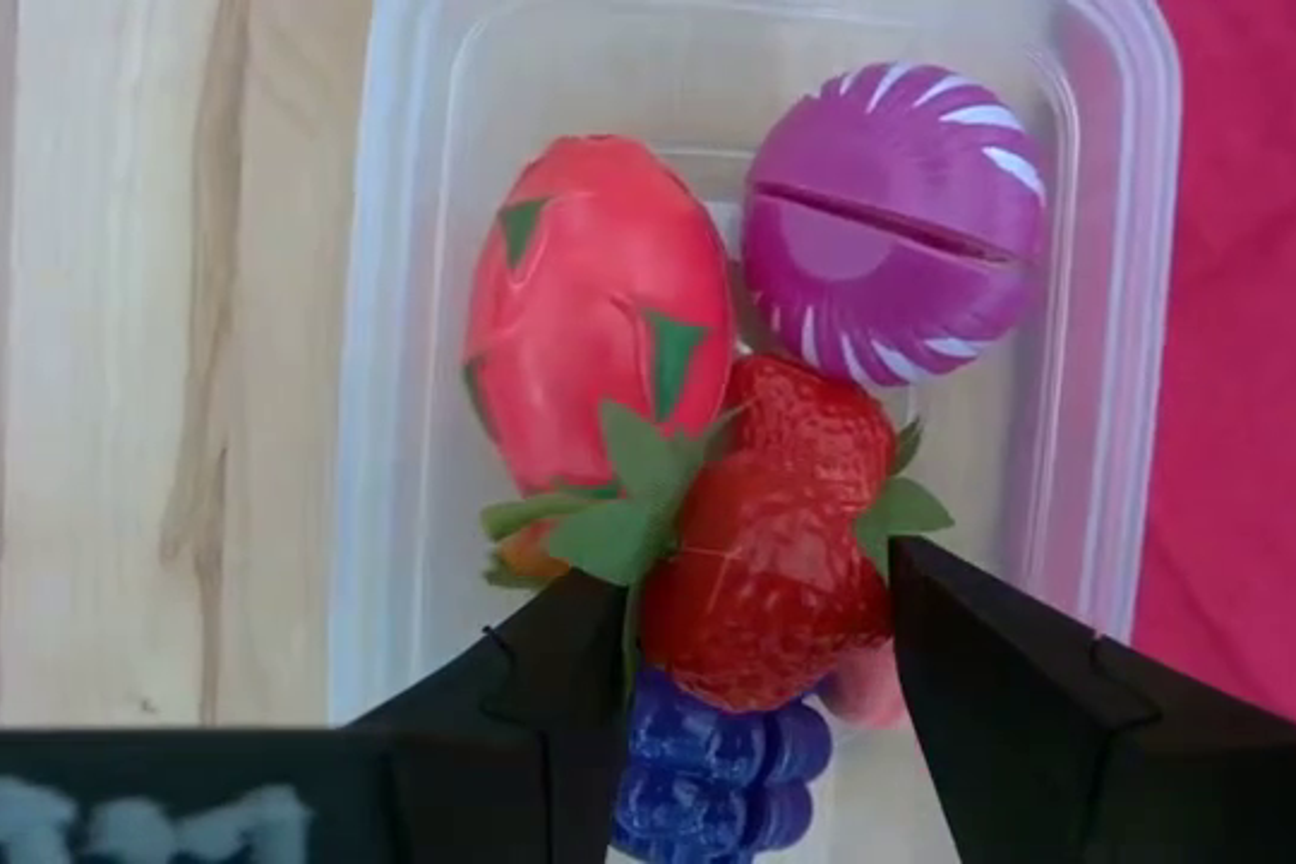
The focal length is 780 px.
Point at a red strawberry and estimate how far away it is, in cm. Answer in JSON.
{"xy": [766, 591], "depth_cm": 9.4}
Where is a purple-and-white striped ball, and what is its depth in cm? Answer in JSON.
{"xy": [894, 212], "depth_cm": 12.2}
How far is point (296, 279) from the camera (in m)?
0.166
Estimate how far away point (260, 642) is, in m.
0.170
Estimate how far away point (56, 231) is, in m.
0.164
